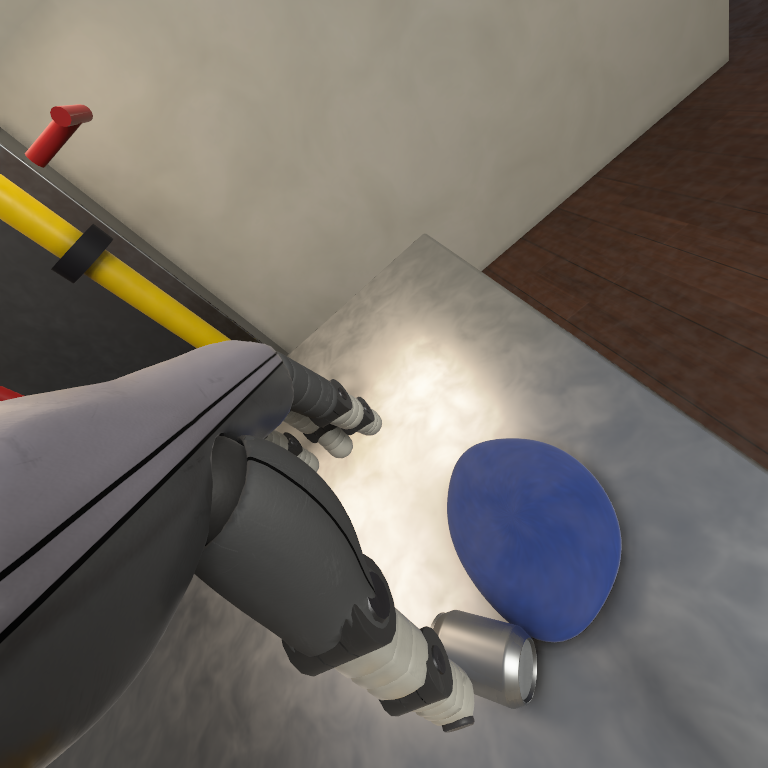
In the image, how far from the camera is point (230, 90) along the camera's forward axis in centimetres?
138.3

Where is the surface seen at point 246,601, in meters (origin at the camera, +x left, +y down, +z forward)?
(0.027, 0.042, 0.074)

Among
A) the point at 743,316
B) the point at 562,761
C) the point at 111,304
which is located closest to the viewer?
the point at 562,761

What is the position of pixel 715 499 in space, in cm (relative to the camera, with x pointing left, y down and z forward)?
(-33.8, 11.8, 39.0)

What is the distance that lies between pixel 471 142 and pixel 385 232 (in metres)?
0.55

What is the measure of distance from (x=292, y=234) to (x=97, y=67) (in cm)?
79.5

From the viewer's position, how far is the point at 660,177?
177.7 cm

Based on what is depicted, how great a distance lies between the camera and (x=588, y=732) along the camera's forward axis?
0.35 m

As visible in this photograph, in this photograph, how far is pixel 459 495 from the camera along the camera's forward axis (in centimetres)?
54.2

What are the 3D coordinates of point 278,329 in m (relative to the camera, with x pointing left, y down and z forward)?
(0.546, -0.282, 1.980)

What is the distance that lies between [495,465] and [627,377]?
20.9cm

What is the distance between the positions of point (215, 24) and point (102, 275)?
926mm

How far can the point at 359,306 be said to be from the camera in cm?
101.7

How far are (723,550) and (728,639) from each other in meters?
0.07

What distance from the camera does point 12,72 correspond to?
1.20 m

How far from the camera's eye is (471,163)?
1.81 meters

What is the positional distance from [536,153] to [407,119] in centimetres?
70.1

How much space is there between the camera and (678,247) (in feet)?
5.03

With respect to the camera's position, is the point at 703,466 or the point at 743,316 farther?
the point at 743,316

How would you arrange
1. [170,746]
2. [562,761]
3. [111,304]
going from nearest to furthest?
[562,761]
[170,746]
[111,304]

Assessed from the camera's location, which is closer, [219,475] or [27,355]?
[219,475]

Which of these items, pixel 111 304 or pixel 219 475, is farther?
pixel 111 304

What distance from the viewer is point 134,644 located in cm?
5.0
